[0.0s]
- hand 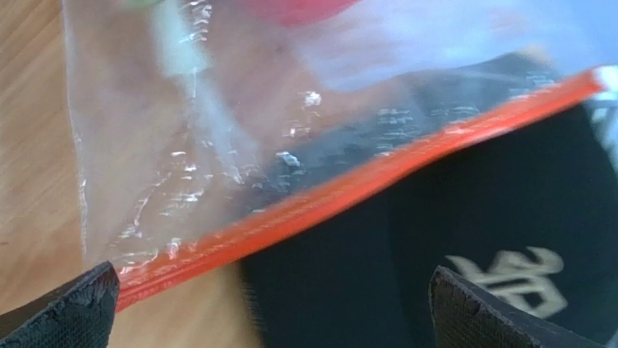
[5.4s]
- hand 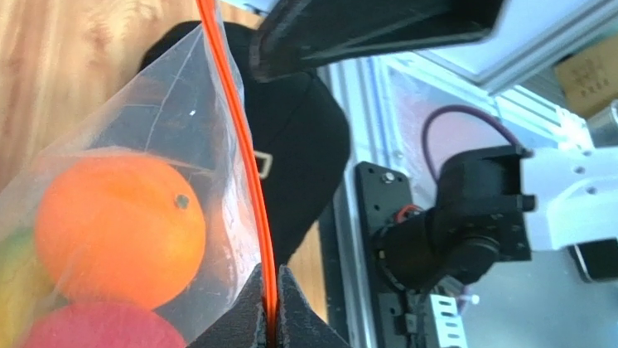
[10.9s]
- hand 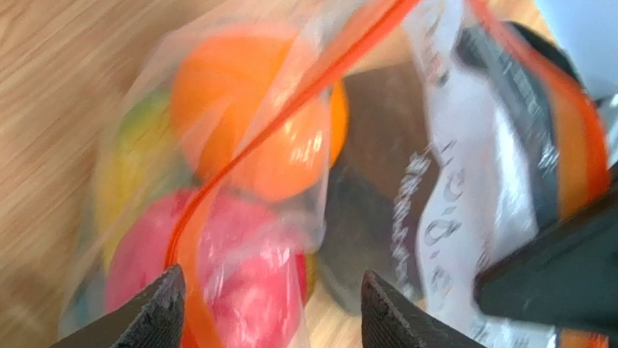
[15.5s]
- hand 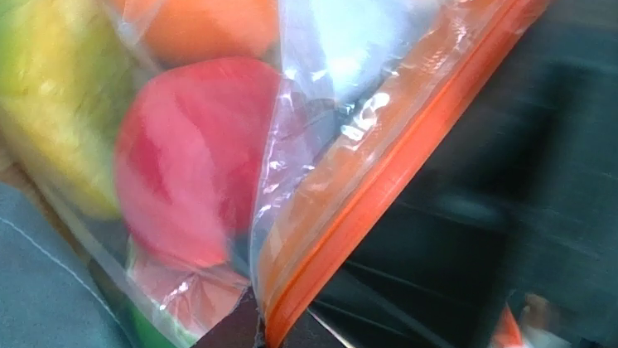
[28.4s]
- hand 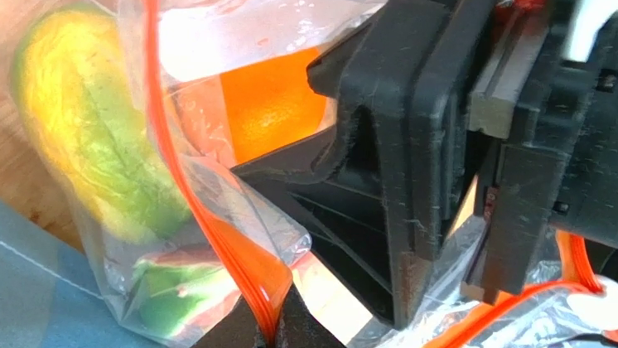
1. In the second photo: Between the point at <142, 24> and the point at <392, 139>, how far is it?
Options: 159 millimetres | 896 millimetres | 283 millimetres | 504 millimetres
283 millimetres
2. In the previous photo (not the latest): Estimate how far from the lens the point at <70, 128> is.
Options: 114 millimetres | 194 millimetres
194 millimetres
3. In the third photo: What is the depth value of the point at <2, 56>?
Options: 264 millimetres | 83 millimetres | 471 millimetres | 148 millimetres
264 millimetres
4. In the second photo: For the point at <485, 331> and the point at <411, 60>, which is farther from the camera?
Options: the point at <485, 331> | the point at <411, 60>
the point at <411, 60>
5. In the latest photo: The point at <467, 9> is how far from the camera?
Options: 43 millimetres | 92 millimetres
92 millimetres
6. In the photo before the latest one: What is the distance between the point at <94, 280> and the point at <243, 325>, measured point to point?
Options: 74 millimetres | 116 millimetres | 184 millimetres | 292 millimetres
116 millimetres
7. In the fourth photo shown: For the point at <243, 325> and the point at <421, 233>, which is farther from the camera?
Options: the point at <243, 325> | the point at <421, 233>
the point at <421, 233>
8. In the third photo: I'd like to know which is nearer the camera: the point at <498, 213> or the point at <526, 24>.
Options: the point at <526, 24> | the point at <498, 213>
the point at <498, 213>
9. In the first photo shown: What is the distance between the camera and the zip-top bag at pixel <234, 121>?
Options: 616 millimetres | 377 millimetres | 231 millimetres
231 millimetres
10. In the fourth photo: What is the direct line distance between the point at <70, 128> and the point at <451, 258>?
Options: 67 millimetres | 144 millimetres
144 millimetres
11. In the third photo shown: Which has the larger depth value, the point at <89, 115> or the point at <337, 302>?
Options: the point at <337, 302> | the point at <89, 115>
the point at <337, 302>
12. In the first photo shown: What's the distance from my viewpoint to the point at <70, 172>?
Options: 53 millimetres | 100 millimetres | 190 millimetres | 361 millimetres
190 millimetres
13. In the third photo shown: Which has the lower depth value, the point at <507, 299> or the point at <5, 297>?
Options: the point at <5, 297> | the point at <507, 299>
the point at <507, 299>
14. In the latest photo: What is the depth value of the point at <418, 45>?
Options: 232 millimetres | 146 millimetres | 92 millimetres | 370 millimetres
92 millimetres
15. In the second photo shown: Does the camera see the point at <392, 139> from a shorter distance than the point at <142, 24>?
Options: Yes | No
No
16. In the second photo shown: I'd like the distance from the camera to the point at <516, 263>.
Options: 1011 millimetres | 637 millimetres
637 millimetres
